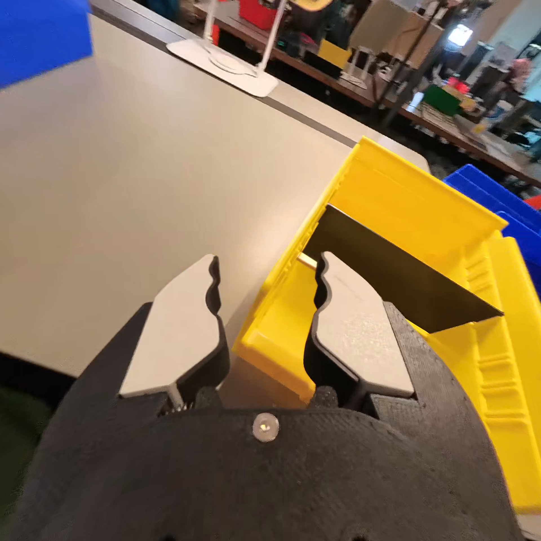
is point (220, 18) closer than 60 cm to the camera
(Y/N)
N

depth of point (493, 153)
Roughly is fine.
154 cm

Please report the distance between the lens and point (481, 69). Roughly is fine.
268 cm

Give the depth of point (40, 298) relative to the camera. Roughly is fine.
17 cm

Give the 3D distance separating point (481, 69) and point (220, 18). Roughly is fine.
321 cm

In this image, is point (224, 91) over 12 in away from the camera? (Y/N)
Y

